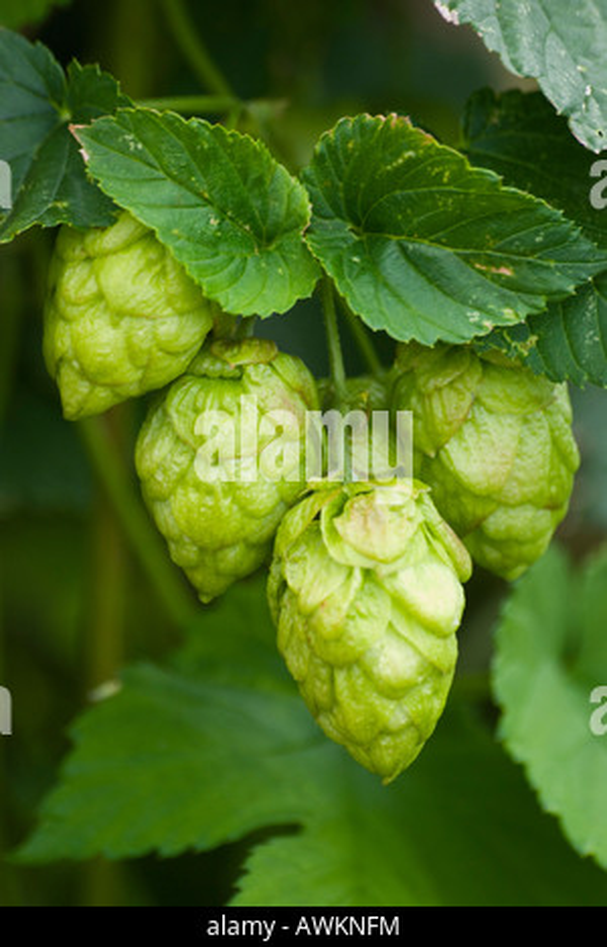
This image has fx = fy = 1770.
The span of the large green leaf located at (x=209, y=205) along its longest direction is 3.7 centimetres.
The real-world width of the green hop cone located at (x=371, y=614) is close to 2.4 centimetres.
The estimate for the length of the green hop cone located at (x=371, y=614) is 3.9 centimetres.
